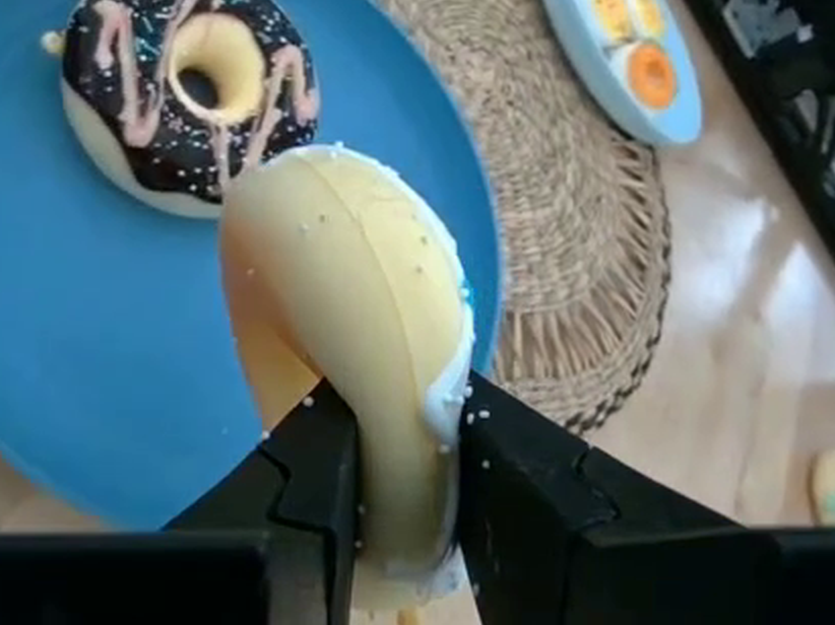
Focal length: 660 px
Query: If the white-frosted donut at (x=348, y=293) were moved to exactly where the orange donut at (x=649, y=70) is, would it look smaller in the photo? Format: JSON
Result: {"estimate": "yes"}
Query: Horizontally speaking, is the white-frosted donut at (x=348, y=293) between the chocolate donut at (x=175, y=19) and the right edge of the image? Format: JSON
Result: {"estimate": "yes"}
Query: To start with the rightmost of the two items in the image, which should the arm pick up, the white-frosted donut at (x=348, y=293) or the chocolate donut at (x=175, y=19)? Format: JSON
Result: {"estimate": "the white-frosted donut"}
Query: Flicking between left and right images of a stereo camera here, which would appear to jump more: the white-frosted donut at (x=348, y=293) or the orange donut at (x=649, y=70)? Format: JSON
Result: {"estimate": "the white-frosted donut"}
